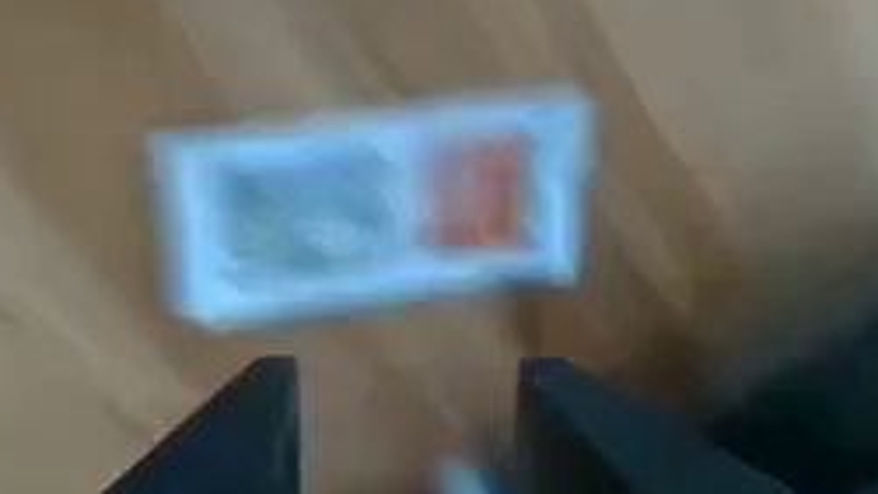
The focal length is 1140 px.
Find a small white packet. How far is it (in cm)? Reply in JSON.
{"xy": [351, 208], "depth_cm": 19.6}
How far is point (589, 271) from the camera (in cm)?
21.5
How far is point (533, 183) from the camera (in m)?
0.202
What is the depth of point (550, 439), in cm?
9.2
